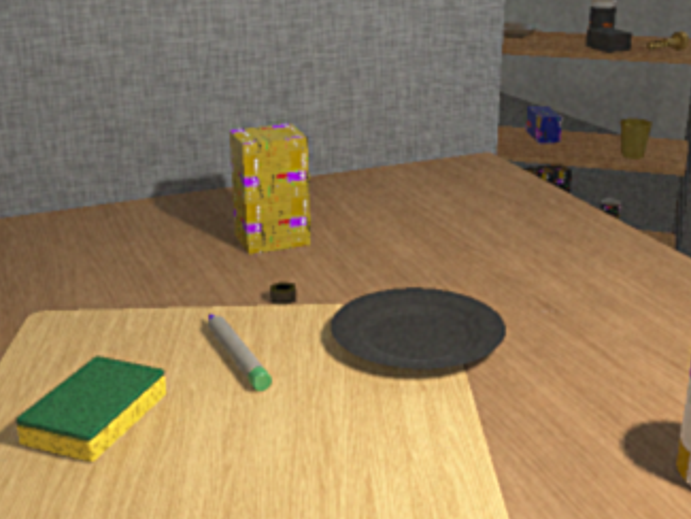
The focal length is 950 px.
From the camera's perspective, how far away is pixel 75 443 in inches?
28.06

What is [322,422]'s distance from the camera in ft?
2.50

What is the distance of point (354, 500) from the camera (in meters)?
0.67

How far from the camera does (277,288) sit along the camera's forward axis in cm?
97.1

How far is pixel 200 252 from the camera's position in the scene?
108.8 cm

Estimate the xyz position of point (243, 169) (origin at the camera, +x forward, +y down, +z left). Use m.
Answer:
(1.041, -0.099, 0.112)

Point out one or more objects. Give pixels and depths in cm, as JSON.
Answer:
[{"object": "marker", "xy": [239, 354], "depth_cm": 83.4}, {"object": "sponge", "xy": [92, 407], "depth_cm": 74.1}, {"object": "plate", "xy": [417, 328], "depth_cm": 90.0}]

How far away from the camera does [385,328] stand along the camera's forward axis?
901mm

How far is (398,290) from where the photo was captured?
3.125 feet

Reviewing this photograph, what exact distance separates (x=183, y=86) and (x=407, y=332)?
0.51 meters

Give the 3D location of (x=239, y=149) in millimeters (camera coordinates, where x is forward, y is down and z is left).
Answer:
(1047, -120, 117)

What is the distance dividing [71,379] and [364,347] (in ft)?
0.83

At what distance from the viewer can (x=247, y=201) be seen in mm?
1053

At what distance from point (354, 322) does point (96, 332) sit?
244 millimetres

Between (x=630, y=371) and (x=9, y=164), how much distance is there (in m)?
0.78
